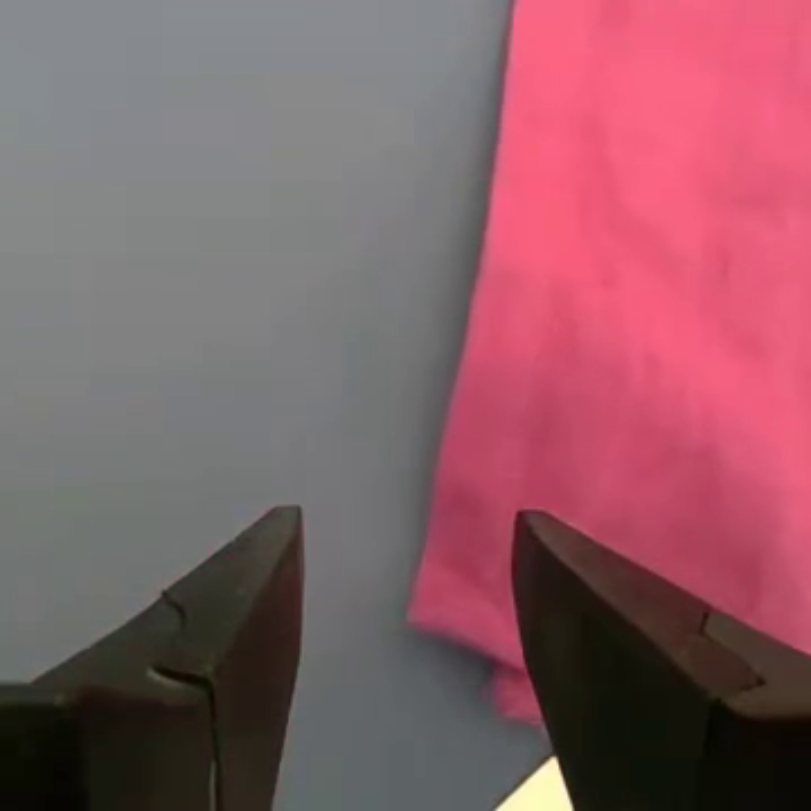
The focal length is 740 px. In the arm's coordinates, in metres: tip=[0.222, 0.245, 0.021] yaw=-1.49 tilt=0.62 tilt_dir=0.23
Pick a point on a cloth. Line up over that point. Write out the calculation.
Cloth: at (760, 390)
Spot straight below the gripper: (416, 546)
Error right in the image ~ 0.068 m
Error up in the image ~ 0.031 m
Image right, in the arm's axes = (cos(yaw), sin(yaw)) = (cos(-1.49), sin(-1.49)) = (0.081, -0.997)
Image up, in the arm's axes = (-sin(yaw), cos(yaw)) = (0.997, 0.081)
Move = error right * image right + error up * image up = 0.068 * (0.081, -0.997) + 0.031 * (0.997, 0.081) = (0.036, -0.065) m
New position = tip + move = (0.222, 0.245) + (0.036, -0.065) = (0.258, 0.180) m
Length of the move = sqrt(0.036**2 + (-0.065)**2) = 0.074 m
Lined up to begin with (within 0.02 m)? 0.074 >= 0.02, so no
